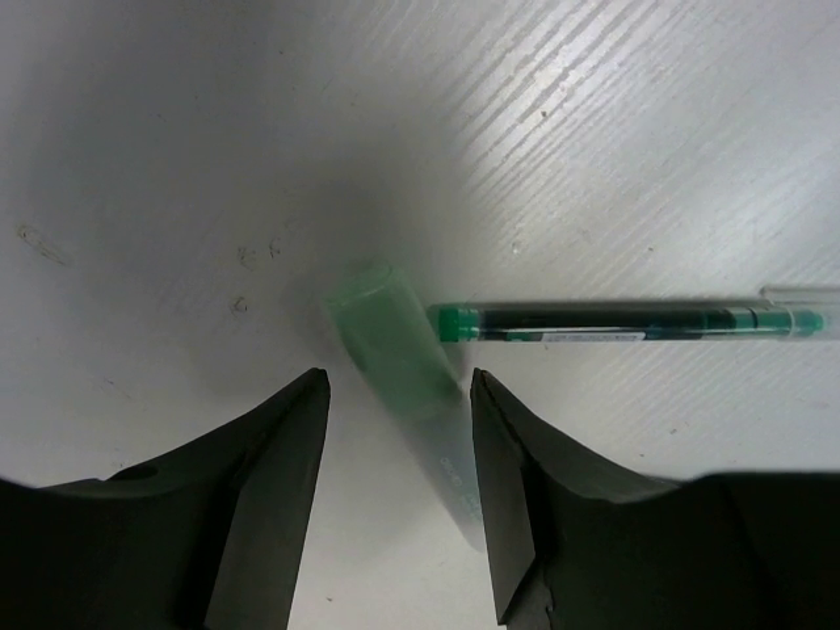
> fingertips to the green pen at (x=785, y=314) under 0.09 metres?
no
